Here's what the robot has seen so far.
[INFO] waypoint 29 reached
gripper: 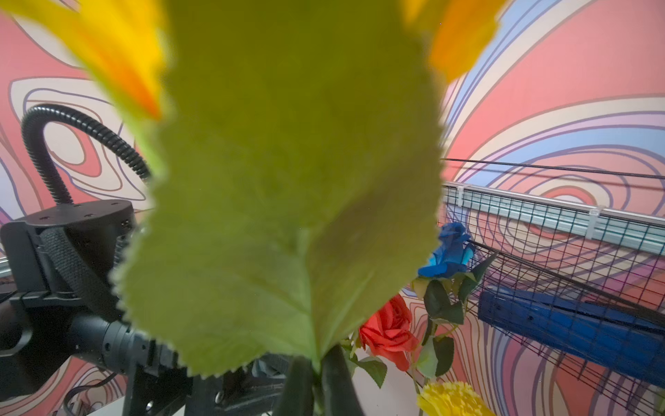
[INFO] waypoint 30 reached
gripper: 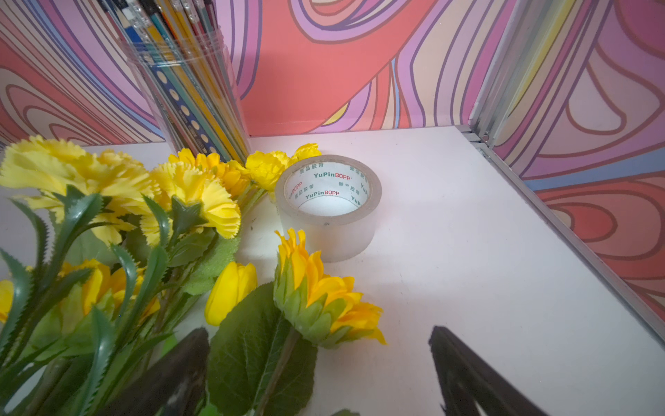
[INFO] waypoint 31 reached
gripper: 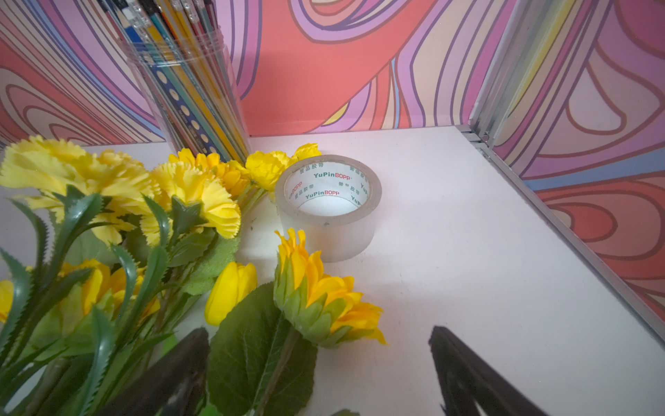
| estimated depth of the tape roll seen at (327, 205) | 0.261 m |
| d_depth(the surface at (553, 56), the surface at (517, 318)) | 0.111 m |
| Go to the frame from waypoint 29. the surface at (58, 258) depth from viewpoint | 0.155 m |
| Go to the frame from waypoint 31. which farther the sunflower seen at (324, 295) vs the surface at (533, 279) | The surface at (533, 279) |
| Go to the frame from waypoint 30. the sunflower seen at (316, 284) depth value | 0.129 m |
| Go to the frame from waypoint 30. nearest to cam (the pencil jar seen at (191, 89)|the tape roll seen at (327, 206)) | The pencil jar |
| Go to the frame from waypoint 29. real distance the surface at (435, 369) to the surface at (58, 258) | 0.307 m |
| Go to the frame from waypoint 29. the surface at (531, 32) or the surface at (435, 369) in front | The surface at (435, 369) |
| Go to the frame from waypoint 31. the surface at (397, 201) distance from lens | 0.268 m |
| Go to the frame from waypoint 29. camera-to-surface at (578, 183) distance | 0.316 m |
